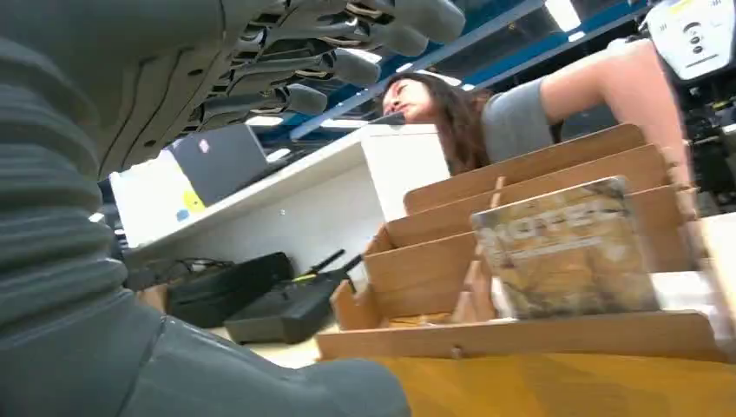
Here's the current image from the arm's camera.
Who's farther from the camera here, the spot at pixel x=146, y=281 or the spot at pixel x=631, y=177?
the spot at pixel x=146, y=281
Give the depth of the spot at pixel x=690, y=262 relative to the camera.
7.3 inches
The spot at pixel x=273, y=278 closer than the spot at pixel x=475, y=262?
no
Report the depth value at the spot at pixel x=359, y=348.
8.6 inches
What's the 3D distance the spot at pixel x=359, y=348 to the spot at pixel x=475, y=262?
3.3 inches
